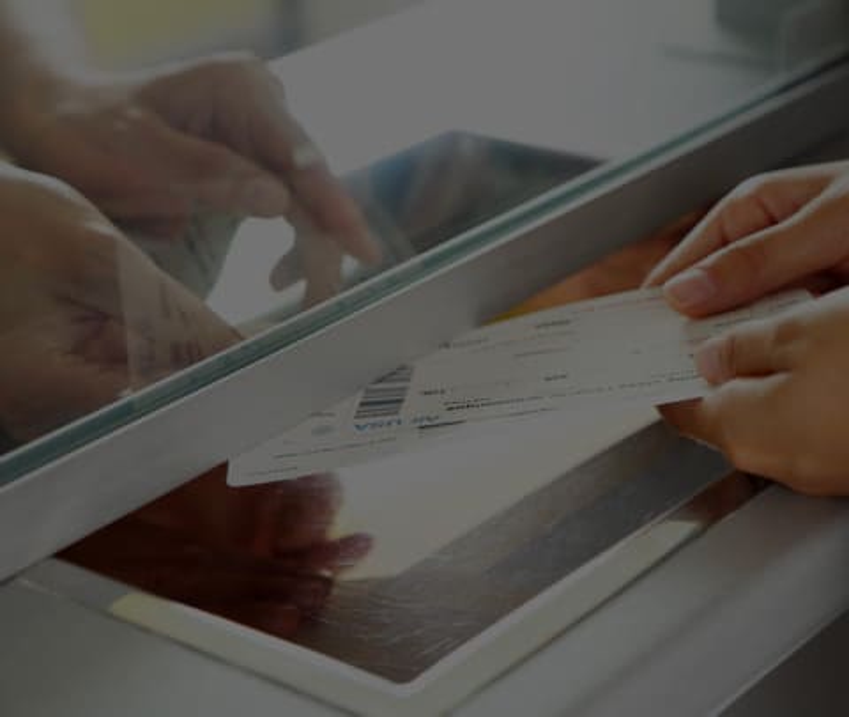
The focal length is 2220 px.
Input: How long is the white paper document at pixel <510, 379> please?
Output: around 18.6 centimeters
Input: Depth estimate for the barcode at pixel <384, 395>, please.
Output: around 69.4 centimeters
